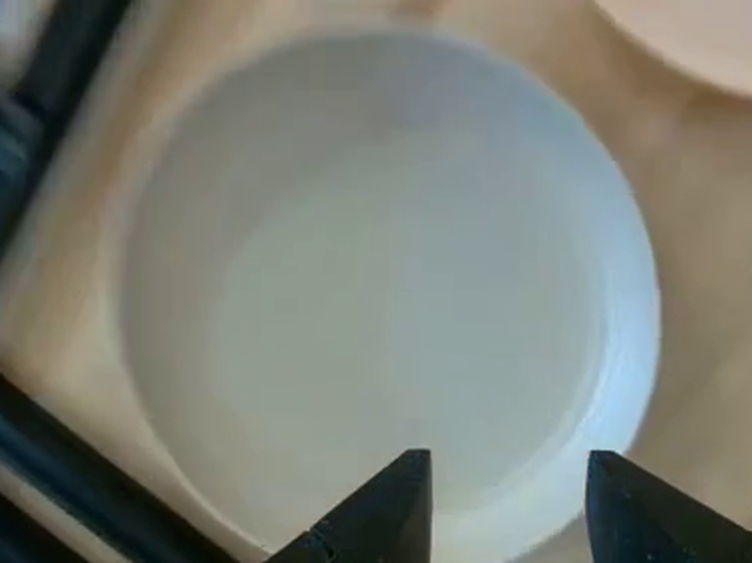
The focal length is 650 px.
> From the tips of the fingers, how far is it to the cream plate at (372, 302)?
approximately 162 millimetres
